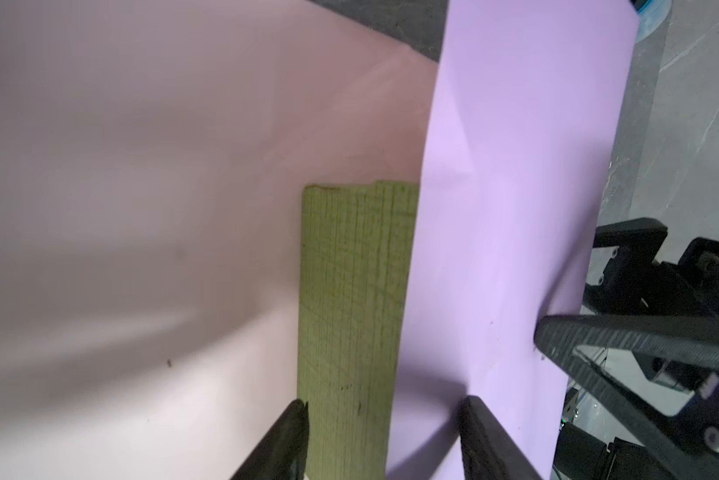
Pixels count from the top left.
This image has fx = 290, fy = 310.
gripper aim correction toward the lilac paper at x=535, y=59: Right 39mm, then up 94mm.
the lilac paper at x=535, y=59 offset from fingertips along pointing direction: 23mm.
